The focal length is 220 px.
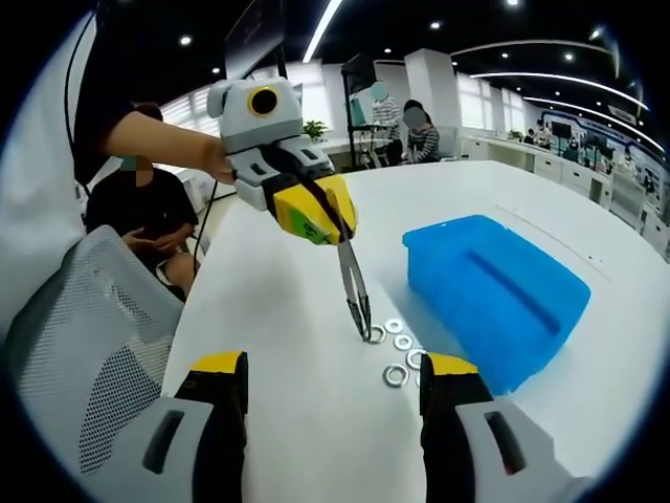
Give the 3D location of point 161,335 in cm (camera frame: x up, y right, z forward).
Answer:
(-10.1, -22.0, 20.2)

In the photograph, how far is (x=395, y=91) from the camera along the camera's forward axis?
3.552m

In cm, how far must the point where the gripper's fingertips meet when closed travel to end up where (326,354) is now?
4.3

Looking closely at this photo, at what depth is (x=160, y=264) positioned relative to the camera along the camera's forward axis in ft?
2.086

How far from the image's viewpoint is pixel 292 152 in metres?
0.170

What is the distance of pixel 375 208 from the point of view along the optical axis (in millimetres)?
411

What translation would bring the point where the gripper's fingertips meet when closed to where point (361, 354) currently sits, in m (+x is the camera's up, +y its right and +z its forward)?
(-0.015, 0.016, 0.033)

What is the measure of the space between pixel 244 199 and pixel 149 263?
75.4cm

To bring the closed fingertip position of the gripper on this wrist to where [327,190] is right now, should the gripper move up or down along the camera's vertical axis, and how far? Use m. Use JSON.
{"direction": "up", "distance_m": 0.103}

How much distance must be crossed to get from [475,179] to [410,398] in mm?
640

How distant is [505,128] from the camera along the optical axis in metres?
3.849

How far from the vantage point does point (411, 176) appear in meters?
0.599

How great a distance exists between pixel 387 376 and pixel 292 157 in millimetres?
186

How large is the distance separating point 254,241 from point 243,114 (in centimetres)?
24.0

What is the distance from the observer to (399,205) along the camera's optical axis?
0.405 meters

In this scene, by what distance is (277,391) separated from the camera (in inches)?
5.40

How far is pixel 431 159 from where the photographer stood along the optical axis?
73.88 inches

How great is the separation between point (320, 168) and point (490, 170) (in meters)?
0.823

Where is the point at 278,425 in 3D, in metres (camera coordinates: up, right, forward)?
(-0.114, -0.038, 0.113)

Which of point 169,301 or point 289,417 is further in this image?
point 169,301

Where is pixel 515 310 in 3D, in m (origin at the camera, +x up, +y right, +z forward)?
(-0.052, 0.171, 0.155)

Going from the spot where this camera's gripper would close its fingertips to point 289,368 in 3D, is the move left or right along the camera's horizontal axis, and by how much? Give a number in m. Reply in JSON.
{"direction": "left", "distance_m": 0.041}

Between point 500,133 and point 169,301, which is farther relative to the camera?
point 500,133

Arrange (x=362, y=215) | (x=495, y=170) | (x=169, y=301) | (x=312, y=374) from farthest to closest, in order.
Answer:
(x=495, y=170) → (x=362, y=215) → (x=169, y=301) → (x=312, y=374)

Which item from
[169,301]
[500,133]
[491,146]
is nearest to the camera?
[169,301]

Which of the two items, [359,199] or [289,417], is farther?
[359,199]

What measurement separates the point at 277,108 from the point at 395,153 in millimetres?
2364
